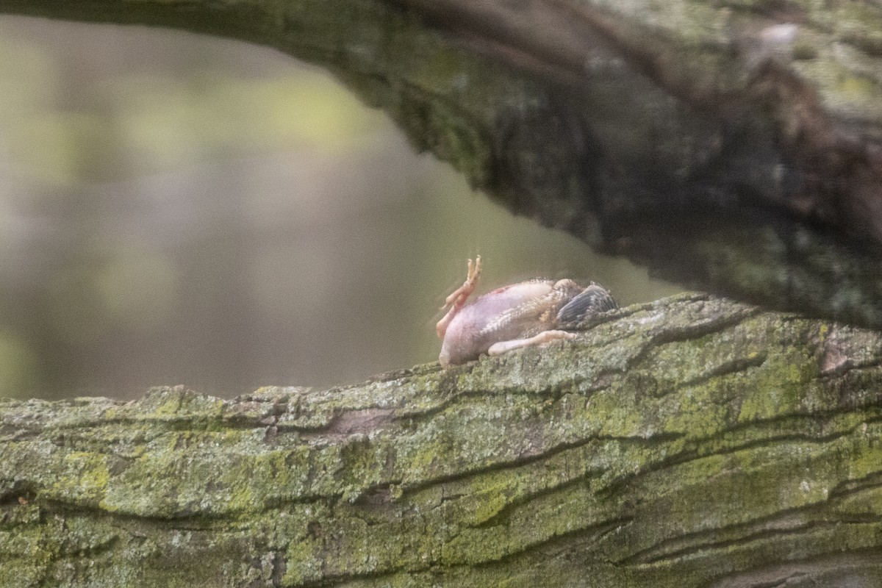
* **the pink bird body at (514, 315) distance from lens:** 37.1 centimetres
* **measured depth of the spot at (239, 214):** 30.7 centimetres
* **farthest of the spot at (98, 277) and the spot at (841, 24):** The spot at (98, 277)
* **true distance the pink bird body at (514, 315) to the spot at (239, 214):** 11.0 centimetres
